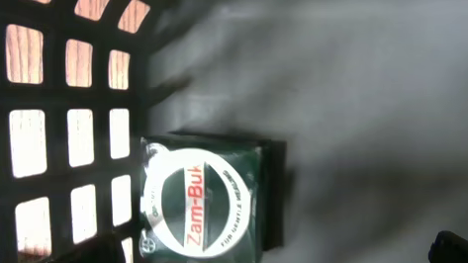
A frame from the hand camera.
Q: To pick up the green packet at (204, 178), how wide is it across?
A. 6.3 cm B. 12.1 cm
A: A
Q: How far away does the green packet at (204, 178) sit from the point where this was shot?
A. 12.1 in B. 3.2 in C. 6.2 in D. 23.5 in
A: C
